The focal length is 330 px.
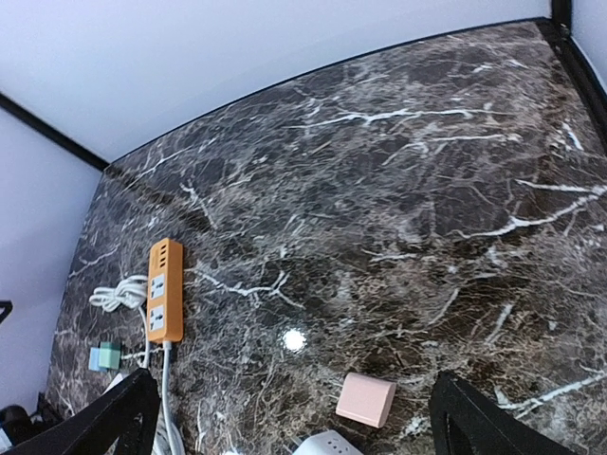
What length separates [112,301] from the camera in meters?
0.524

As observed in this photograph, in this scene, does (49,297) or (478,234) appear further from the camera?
(49,297)

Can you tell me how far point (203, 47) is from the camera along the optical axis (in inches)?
20.36

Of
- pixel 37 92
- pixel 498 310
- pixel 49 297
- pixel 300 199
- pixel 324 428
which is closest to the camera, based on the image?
pixel 498 310

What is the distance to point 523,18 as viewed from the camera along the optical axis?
13.83 inches

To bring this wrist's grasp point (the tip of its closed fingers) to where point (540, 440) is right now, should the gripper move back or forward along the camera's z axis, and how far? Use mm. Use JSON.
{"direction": "back", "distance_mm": 46}

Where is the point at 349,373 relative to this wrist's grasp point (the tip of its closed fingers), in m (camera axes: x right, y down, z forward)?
(0.049, 0.080, 0.178)

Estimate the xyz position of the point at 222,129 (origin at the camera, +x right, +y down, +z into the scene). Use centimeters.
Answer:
(-13.6, -18.6, 58.3)

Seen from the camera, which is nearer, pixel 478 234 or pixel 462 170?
pixel 478 234

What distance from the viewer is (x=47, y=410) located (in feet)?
1.884

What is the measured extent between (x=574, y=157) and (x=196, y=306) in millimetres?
503

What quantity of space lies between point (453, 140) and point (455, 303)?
184 millimetres

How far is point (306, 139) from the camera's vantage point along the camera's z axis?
45.4cm

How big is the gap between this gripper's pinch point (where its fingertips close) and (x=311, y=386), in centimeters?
23.9

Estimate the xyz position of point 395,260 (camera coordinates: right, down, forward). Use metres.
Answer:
(0.102, 0.032, 0.318)

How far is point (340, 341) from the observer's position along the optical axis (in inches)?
12.29

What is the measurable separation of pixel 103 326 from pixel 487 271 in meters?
0.641

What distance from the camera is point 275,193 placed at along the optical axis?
1.445ft

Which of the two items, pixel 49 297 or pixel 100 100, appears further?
pixel 49 297

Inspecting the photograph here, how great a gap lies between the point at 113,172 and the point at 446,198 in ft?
2.803

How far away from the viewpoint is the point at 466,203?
0.983 feet

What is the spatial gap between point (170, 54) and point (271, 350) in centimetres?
54.6

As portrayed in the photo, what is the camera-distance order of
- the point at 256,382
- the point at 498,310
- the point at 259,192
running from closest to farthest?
the point at 498,310
the point at 256,382
the point at 259,192

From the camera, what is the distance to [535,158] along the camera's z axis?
0.893 ft

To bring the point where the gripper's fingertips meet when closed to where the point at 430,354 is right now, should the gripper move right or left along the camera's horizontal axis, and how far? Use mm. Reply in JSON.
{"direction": "right", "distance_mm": 122}

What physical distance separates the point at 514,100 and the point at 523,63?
7.4 cm

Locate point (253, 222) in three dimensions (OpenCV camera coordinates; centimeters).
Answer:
(-5.6, -0.8, 44.1)
